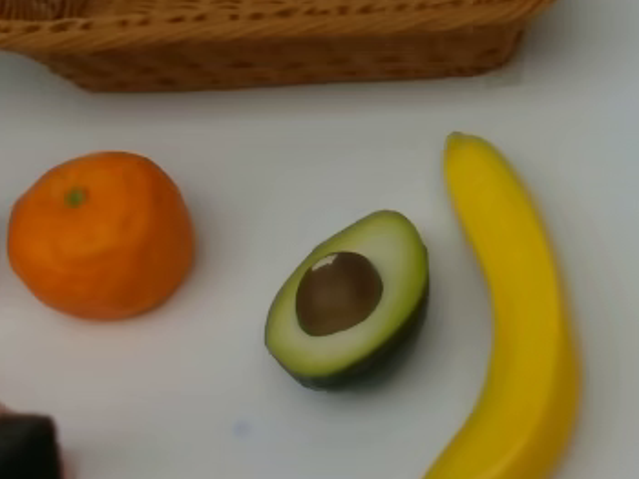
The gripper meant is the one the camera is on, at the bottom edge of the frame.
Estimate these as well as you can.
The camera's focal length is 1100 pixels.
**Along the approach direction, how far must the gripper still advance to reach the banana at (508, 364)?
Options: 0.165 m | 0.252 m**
0.252 m

